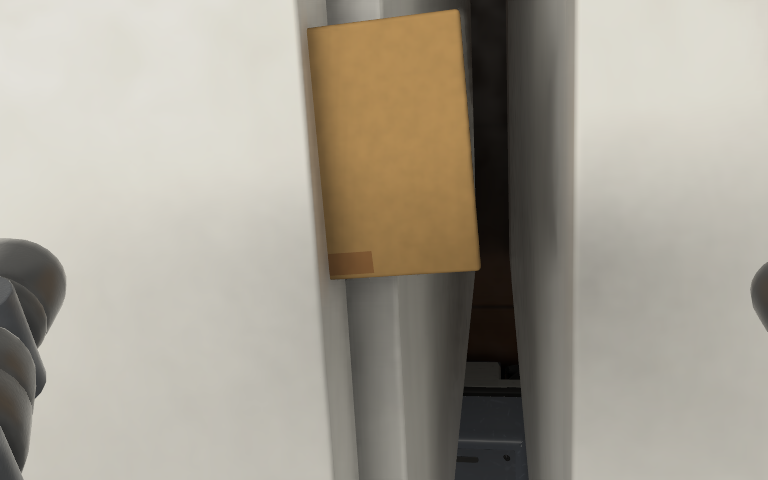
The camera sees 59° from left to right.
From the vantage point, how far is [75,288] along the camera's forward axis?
23.9cm

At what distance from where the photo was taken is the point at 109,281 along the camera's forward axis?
236 mm

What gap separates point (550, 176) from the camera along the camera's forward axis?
0.277 meters

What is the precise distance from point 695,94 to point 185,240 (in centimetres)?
16.2

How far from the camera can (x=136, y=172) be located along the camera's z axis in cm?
22.5

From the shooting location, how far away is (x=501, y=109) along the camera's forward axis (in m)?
1.210

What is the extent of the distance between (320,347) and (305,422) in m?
0.029

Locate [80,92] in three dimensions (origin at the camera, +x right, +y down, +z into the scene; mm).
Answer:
(-99, -48, 222)

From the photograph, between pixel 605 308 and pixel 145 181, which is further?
pixel 145 181

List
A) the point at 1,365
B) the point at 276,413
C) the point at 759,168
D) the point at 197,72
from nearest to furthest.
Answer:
the point at 1,365
the point at 759,168
the point at 197,72
the point at 276,413

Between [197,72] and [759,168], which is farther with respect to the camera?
[197,72]

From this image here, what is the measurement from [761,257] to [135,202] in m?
0.193

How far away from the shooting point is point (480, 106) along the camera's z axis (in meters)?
1.215

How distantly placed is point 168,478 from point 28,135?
0.131 meters

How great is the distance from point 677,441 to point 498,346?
112.1cm

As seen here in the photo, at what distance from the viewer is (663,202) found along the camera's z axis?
0.192 metres

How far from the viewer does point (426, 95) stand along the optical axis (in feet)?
0.707

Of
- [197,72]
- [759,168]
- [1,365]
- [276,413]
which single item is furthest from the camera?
[276,413]

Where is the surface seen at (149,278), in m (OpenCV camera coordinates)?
(-0.080, 0.013, 0.233)

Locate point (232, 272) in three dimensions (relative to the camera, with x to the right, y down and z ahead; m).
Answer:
(-0.051, 0.011, 0.228)

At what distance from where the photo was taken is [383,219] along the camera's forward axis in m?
0.230

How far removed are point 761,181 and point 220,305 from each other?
0.556 feet
